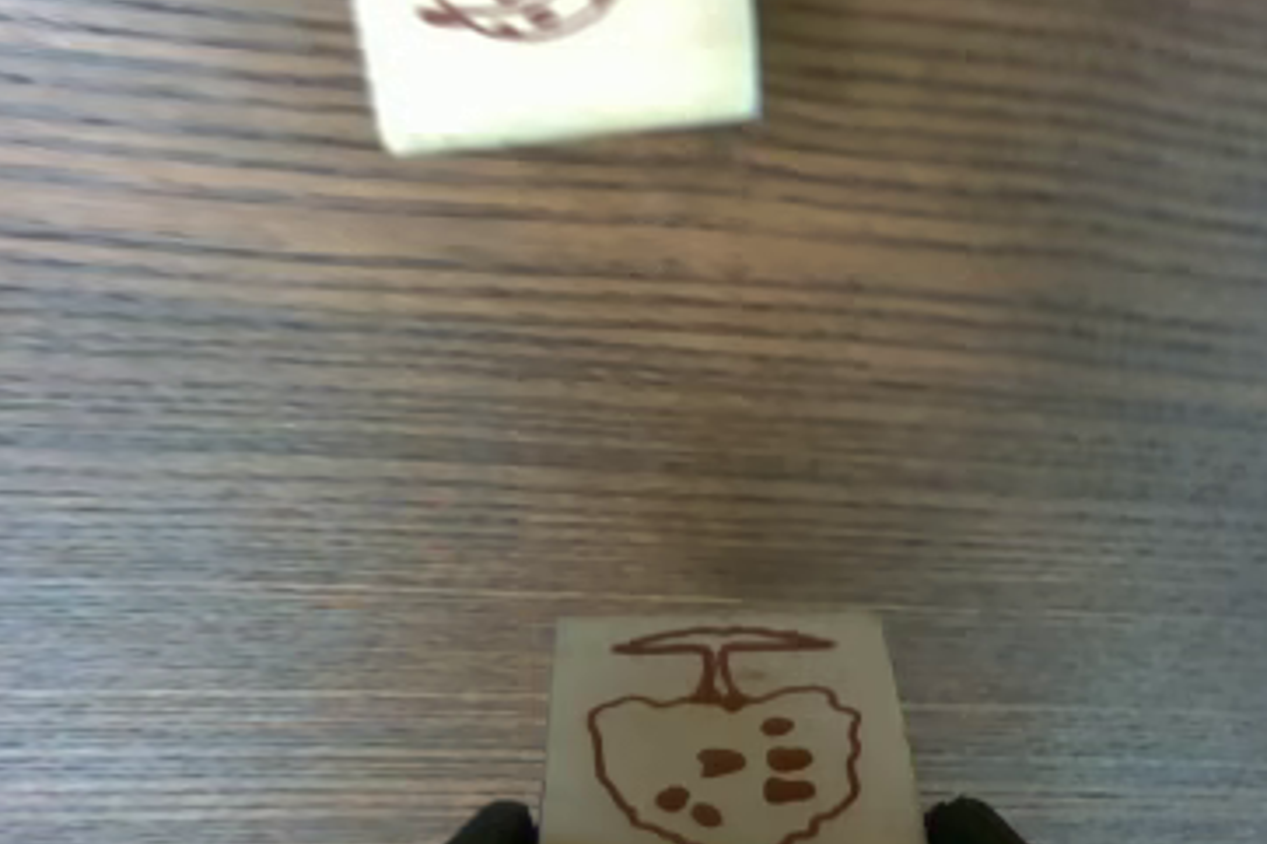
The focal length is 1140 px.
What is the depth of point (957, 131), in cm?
12.6
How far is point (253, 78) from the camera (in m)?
0.114
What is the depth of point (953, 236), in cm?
13.0
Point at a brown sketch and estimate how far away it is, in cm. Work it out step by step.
Pixel: (736, 800)
Edges: (596, 744), (859, 744)
Apparent size = 859 − 596 = 263 px
Physical size ≈ 2.2 cm
Depth = focal length × physical size / apparent size = 1140 × 2.2 / 263 = 9.5 cm
